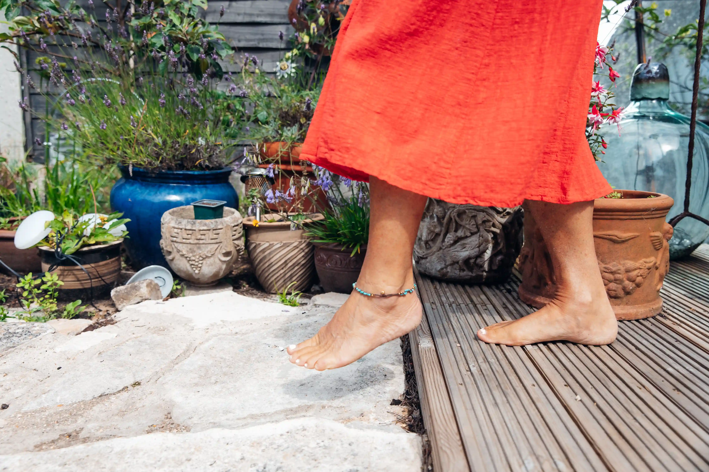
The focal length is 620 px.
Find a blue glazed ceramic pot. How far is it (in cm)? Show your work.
Pixel: (160, 199)
Opposite edges: (126, 225), (230, 168)
Apparent size = sqrt((230 - 126)**2 + (225 - 168)**2) = 119 px
Real size ~ 36.9 cm
Distance = focal length * real size / apparent size = 620 * 36.9 / 119 = 192.3 cm
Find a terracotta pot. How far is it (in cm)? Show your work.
Pixel: (614, 252)
Opposite edges: (522, 278), (671, 237)
Apparent size = sqrt((671 - 522)**2 + (278 - 237)**2) = 155 px
Real size ~ 32.2 cm
Distance = focal length * real size / apparent size = 620 * 32.2 / 155 = 128.8 cm
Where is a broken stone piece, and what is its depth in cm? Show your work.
Pixel: (135, 293)
Opposite edges: (111, 298), (159, 287)
Apparent size = sqrt((159 - 111)**2 + (298 - 287)**2) = 49 px
Real size ~ 13.3 cm
Distance = focal length * real size / apparent size = 620 * 13.3 / 49 = 168.3 cm
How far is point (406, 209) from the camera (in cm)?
104.7
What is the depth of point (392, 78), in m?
1.01
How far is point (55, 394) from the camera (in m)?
1.11
